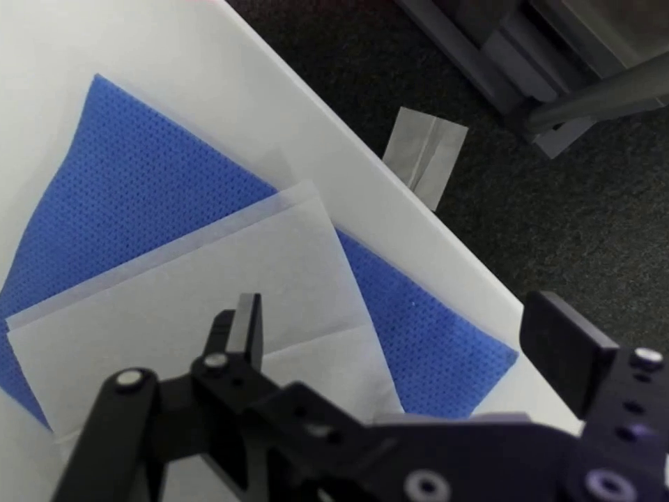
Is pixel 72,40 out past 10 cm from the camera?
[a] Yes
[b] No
[a] Yes

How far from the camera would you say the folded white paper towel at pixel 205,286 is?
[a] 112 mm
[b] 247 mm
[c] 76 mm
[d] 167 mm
[b] 247 mm

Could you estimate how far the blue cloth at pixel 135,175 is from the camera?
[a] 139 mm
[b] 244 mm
[b] 244 mm

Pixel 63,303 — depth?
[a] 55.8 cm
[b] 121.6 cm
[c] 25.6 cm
[c] 25.6 cm

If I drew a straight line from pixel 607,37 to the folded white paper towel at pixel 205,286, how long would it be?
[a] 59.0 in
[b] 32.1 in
[b] 32.1 in

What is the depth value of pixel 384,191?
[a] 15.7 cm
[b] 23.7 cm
[b] 23.7 cm

